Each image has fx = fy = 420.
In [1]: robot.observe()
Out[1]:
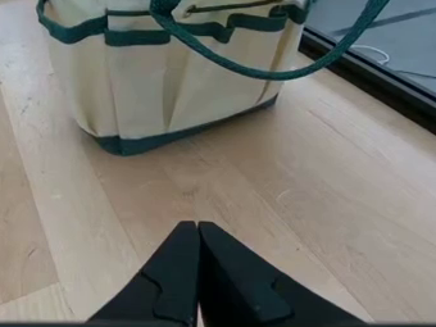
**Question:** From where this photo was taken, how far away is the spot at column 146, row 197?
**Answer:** 278 millimeters

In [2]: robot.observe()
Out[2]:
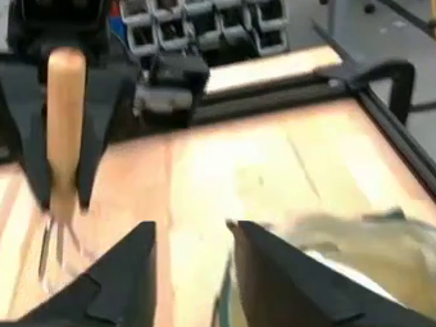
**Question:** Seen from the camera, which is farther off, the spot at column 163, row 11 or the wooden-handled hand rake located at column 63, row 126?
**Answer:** The spot at column 163, row 11

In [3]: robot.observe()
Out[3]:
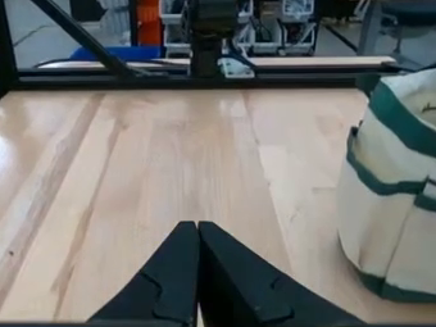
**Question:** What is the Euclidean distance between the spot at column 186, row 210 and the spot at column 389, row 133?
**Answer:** 207 millimeters

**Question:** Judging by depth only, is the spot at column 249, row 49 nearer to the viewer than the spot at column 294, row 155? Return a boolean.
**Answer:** False

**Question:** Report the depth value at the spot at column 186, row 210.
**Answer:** 430 millimeters

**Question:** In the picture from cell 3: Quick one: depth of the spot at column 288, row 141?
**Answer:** 573 millimeters

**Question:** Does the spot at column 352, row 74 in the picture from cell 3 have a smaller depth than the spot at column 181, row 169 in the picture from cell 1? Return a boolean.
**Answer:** False

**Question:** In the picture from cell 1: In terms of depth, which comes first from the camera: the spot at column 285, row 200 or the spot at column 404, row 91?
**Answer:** The spot at column 285, row 200

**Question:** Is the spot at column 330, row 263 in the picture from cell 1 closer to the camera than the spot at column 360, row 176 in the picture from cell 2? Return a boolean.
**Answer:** True

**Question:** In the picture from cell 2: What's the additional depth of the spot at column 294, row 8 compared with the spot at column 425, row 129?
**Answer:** 1250 millimeters

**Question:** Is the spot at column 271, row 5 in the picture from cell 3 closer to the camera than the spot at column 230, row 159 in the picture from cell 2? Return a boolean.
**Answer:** False

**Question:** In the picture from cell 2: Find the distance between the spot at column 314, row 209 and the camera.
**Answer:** 512 millimeters

